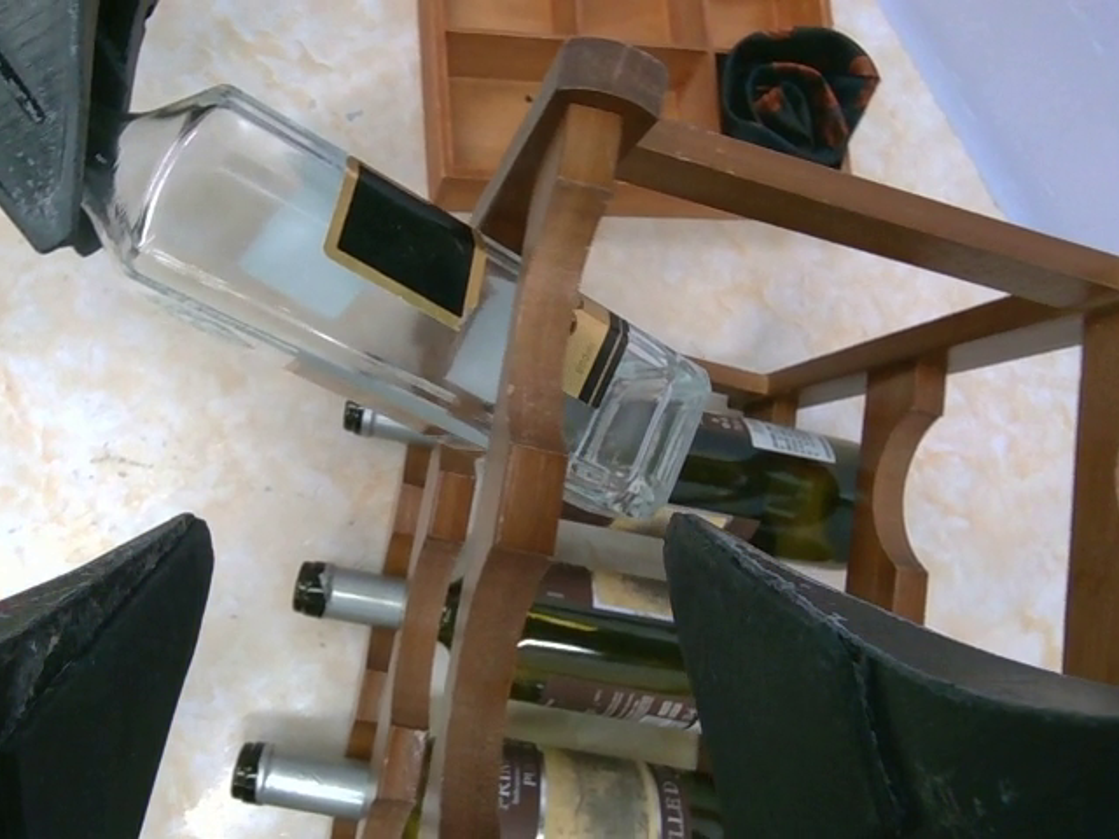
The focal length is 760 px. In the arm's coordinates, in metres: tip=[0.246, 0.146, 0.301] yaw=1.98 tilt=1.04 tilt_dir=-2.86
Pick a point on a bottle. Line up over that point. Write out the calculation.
Bottle: at (598, 665)
Where the gripper would land: (338, 538)
Offset right in the picture ≈ 0.126 m
Offset up in the picture ≈ -0.062 m
Picture right, in the arm's axes = (cos(yaw), sin(yaw)) = (cos(1.98), sin(1.98)) = (-0.398, 0.917)
Picture up, in the arm's axes = (-sin(yaw), cos(yaw)) = (-0.917, -0.398)
Move = offset right * picture right + offset up * picture up = 0.126 * (-0.398, 0.917) + (-0.062) * (-0.917, -0.398) = (0.007, 0.140) m
Goal = tip + move = (0.246, 0.146) + (0.007, 0.140) = (0.253, 0.286) m
Distance to move = sqrt(0.007^2 + 0.140^2) = 0.140 m
Lined up before the move (within 0.02 m)? 0.140 >= 0.02, so no
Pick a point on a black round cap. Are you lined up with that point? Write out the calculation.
Black round cap: at (312, 595)
Where the gripper would land: (338, 538)
Offset right in the picture ≈ -0.015 m
Offset up in the picture ≈ -0.029 m
Picture right, in the arm's axes = (cos(yaw), sin(yaw)) = (cos(1.98), sin(1.98)) = (-0.398, 0.917)
Picture up, in the arm's axes = (-sin(yaw), cos(yaw)) = (-0.917, -0.398)
Move = offset right * picture right + offset up * picture up = -0.015 * (-0.398, 0.917) + (-0.029) * (-0.917, -0.398) = (0.033, -0.002) m
Goal = tip + move = (0.246, 0.146) + (0.033, -0.002) = (0.279, 0.144) m
Distance to move = sqrt(0.033^2 + (-0.002)^2) = 0.033 m
Lined up (within 0.02 m)? 0.033 >= 0.02, so no
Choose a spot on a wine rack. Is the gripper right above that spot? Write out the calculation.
Wine rack: at (1114, 305)
Where the gripper would land: (338, 538)
Offset right in the picture ≈ 0.244 m
Offset up in the picture ≈ 0.080 m
Picture right, in the arm's axes = (cos(yaw), sin(yaw)) = (cos(1.98), sin(1.98)) = (-0.398, 0.917)
Picture up, in the arm's axes = (-sin(yaw), cos(yaw)) = (-0.917, -0.398)
Move = offset right * picture right + offset up * picture up = 0.244 * (-0.398, 0.917) + 0.080 * (-0.917, -0.398) = (-0.170, 0.192) m
Goal = tip + move = (0.246, 0.146) + (-0.170, 0.192) = (0.076, 0.338) m
Distance to move = sqrt((-0.170)^2 + 0.192^2) = 0.256 m
Lined up (within 0.02 m)? 0.256 >= 0.02, so no
